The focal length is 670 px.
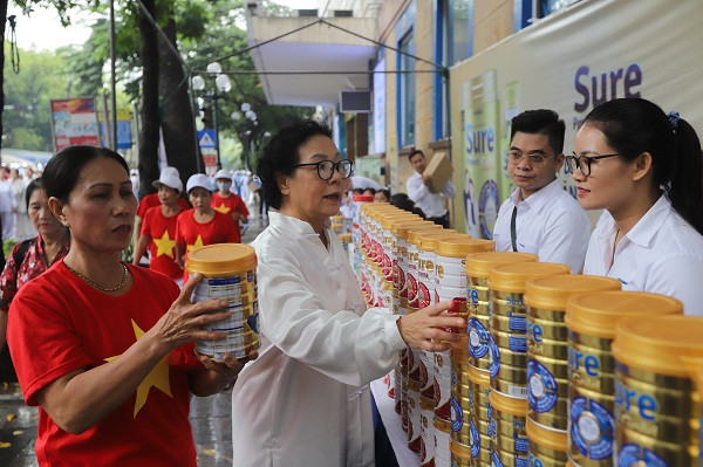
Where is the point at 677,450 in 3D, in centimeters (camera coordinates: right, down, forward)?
(46, 31, 94)

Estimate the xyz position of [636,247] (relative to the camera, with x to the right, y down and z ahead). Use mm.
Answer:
(979, 48, 2285)

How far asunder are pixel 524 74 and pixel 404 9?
10279 millimetres

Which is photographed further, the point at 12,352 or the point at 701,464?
the point at 12,352

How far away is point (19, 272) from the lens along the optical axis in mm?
4293

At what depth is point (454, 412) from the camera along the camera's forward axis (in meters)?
2.01

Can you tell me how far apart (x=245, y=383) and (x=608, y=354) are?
1.69 m

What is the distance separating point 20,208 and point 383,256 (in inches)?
844

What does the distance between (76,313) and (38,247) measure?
2583 mm

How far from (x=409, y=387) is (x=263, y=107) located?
153 feet

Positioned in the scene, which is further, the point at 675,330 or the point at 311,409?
the point at 311,409

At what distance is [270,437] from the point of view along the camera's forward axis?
2486mm

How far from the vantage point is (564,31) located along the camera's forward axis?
16.2ft

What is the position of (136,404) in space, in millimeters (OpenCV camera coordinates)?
(-687, 547, 2129)

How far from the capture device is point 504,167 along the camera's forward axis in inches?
266

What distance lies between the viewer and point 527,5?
7.17 meters

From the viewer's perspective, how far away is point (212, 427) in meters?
5.69

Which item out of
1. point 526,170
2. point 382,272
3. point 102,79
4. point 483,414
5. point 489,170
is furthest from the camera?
point 102,79

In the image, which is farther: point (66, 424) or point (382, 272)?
point (382, 272)

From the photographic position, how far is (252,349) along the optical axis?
1.86 meters

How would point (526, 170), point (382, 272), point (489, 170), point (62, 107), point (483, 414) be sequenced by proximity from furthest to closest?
point (62, 107)
point (489, 170)
point (526, 170)
point (382, 272)
point (483, 414)

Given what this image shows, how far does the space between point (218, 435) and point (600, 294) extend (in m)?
4.77

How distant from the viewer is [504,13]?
795 cm
